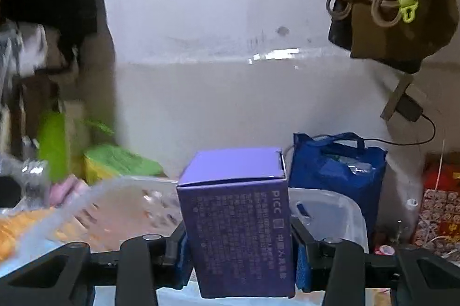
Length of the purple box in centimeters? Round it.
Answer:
6 centimeters.
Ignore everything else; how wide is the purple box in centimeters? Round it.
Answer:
3 centimeters.
